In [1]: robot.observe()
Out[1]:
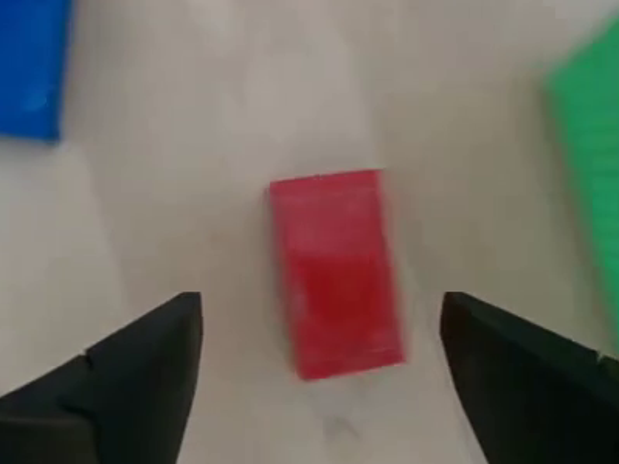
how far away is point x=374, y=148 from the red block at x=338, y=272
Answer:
The distance is about 4.8 centimetres.
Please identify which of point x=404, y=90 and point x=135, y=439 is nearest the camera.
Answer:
Looks like point x=135, y=439.
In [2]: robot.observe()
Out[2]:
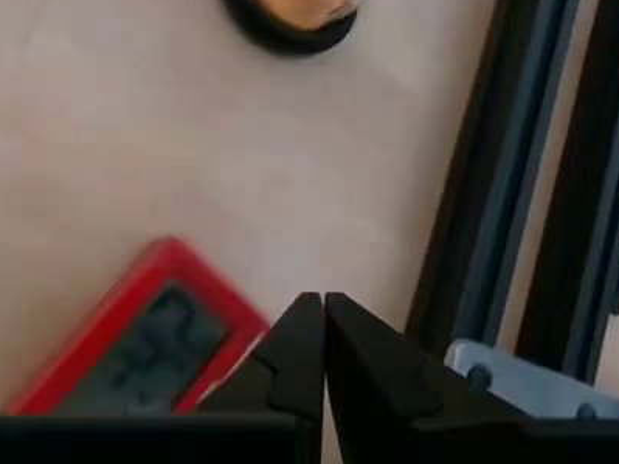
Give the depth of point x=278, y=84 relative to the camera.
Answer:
14.7 centimetres from the camera.
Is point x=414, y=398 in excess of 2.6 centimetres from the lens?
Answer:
yes
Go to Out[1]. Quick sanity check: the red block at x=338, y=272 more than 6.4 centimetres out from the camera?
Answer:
yes
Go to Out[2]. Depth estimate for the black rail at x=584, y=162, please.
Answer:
Roughly 20.1 centimetres.
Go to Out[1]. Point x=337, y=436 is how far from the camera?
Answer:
Close to 17.2 centimetres.
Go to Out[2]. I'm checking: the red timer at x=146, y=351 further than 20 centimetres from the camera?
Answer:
no
